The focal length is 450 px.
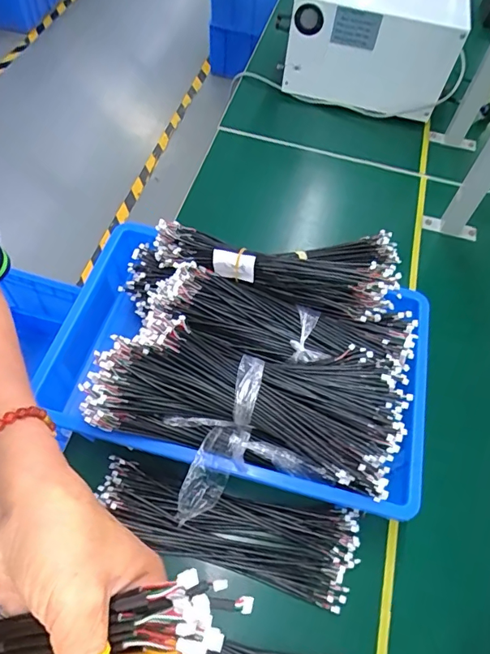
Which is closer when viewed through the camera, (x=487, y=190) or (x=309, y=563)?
(x=309, y=563)

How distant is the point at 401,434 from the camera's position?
0.457 m

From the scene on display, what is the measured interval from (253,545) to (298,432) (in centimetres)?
14.1

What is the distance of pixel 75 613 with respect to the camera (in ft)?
0.571

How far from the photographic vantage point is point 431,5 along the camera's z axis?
628 mm

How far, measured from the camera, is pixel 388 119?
2.934 ft

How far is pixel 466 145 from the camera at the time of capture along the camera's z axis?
87.0 centimetres

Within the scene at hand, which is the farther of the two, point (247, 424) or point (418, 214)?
point (418, 214)

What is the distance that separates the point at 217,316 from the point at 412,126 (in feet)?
2.088

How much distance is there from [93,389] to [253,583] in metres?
0.269

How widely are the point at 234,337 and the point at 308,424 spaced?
5.43 inches

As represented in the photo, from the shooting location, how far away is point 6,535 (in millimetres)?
193

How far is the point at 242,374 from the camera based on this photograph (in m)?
0.490

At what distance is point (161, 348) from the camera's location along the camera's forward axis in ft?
1.629

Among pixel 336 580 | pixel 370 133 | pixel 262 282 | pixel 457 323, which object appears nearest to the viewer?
pixel 336 580

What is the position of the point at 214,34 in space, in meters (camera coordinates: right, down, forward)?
(-0.166, -1.597, 2.479)

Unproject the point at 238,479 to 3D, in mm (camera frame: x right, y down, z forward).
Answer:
(-8, 174, 516)

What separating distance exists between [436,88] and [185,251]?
592mm

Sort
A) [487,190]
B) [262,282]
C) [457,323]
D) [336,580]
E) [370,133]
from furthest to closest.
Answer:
[370,133] > [487,190] > [457,323] > [262,282] > [336,580]

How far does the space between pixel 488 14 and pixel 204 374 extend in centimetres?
99.6

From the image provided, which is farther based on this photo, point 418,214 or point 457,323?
point 418,214

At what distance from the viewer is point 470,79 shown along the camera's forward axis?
894 millimetres

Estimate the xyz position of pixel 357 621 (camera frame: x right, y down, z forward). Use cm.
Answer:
(11.6, 30.4, 46.8)
